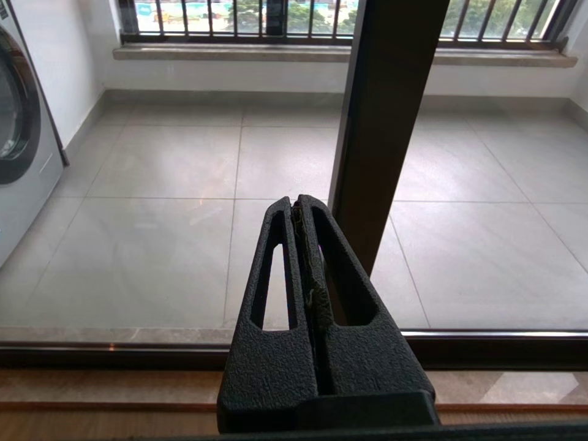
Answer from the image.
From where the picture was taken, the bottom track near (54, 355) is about 99 cm away.
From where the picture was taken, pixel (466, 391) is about 109 cm away.
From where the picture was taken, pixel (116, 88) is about 202 cm away.
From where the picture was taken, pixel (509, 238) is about 147 cm away.
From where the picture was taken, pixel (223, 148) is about 179 cm away.
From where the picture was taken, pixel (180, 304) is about 118 cm away.
